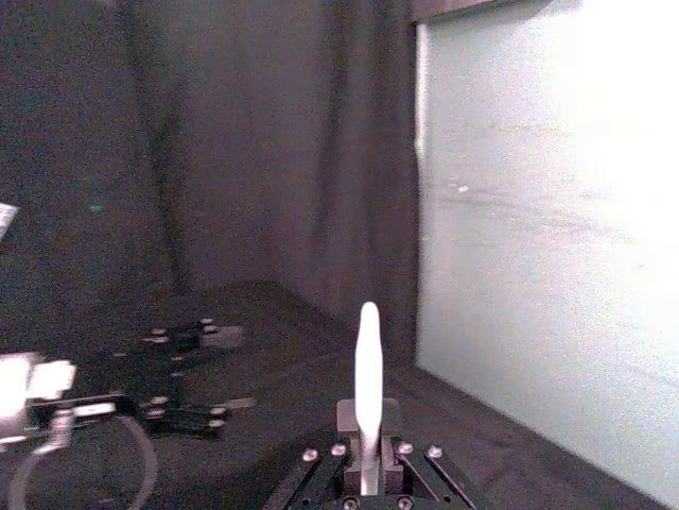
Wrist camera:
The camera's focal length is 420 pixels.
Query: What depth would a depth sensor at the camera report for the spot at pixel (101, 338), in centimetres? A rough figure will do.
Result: 64 centimeters or so.
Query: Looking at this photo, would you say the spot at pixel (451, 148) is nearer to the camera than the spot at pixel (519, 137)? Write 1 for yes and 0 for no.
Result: 0
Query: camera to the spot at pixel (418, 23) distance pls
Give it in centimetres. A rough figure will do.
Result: Maybe 76 centimeters.
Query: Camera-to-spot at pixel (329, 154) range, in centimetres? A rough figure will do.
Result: Roughly 81 centimeters from the viewpoint.
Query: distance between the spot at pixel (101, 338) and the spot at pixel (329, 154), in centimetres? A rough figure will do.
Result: It comes to 50 centimeters.
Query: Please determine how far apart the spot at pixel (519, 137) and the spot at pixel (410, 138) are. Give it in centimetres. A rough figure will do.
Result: Roughly 21 centimeters.
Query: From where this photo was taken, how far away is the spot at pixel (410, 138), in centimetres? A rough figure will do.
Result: Looks like 81 centimeters.
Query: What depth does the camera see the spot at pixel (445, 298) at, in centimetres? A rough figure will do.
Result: Roughly 87 centimeters from the viewpoint.
